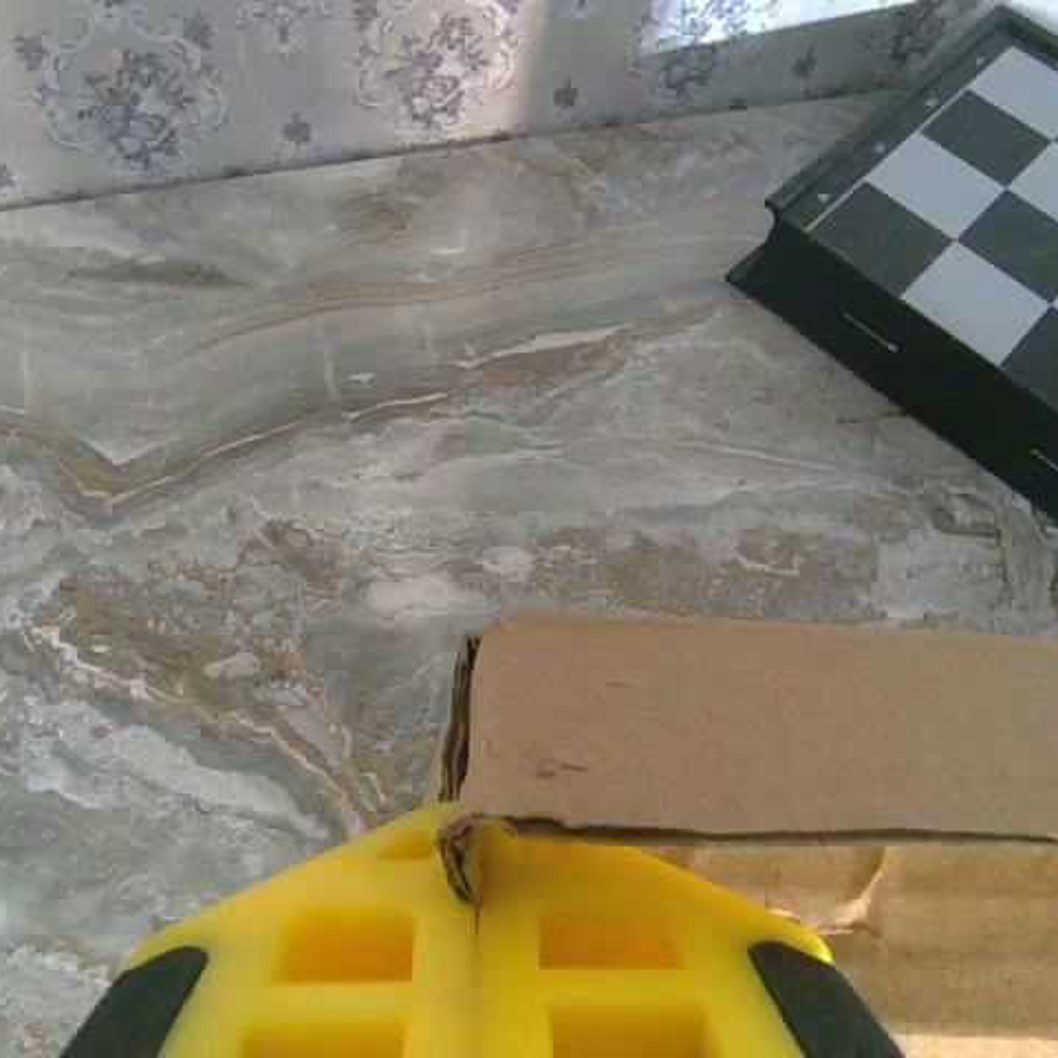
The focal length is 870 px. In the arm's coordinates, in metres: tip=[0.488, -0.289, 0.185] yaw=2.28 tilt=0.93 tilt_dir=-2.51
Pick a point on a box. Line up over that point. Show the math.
Box: pixel (929, 794)
Where the gripper would land: (470, 855)
Offset right in the picture ≈ 0.040 m
Offset up in the picture ≈ 0.002 m
Picture right, in the arm's axes = (cos(yaw), sin(yaw)) = (cos(2.28), sin(2.28)) = (-0.651, 0.759)
Picture up, in the arm's axes = (-sin(yaw), cos(yaw)) = (-0.759, -0.651)
Move = offset right × picture right + offset up × picture up = 0.040 × (-0.651, 0.759) + 0.002 × (-0.759, -0.651) = (-0.028, 0.029) m
Goal = tip + move = (0.488, -0.289) + (-0.028, 0.029) = (0.460, -0.260) m
Length of the move = √((-0.028)² + 0.029²) = 0.040 m
Lined up already (within 0.02 m)? 0.040 ≥ 0.02, so no
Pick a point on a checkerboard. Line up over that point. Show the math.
Checkerboard: pixel (973, 230)
Where the gripper would land: (470, 855)
Offset right in the picture ≈ 0.199 m
Offset up in the picture ≈ 0.232 m
Picture right, in the arm's axes = (cos(yaw), sin(yaw)) = (cos(2.28), sin(2.28)) = (-0.651, 0.759)
Picture up, in the arm's axes = (-sin(yaw), cos(yaw)) = (-0.759, -0.651)
Move = offset right × picture right + offset up × picture up = 0.199 × (-0.651, 0.759) + 0.232 × (-0.759, -0.651) = (-0.306, 0.000) m
Goal = tip + move = (0.488, -0.289) + (-0.306, 0.000) = (0.182, -0.289) m
Length of the move = √((-0.306)² + 0.000²) = 0.306 m
Lined up already (within 0.02 m)? 0.306 ≥ 0.02, so no
